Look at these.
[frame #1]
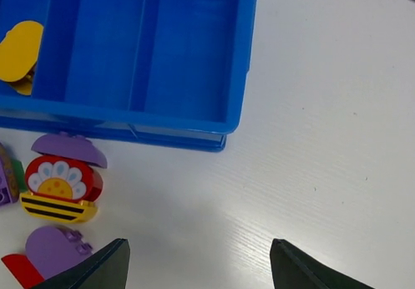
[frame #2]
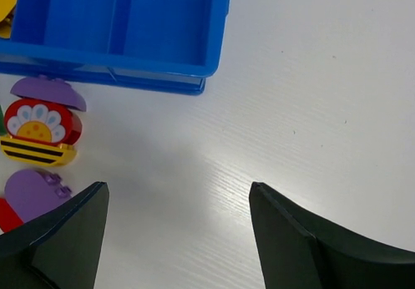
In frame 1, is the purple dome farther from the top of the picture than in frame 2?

Yes.

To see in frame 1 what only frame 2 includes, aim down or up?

Down.

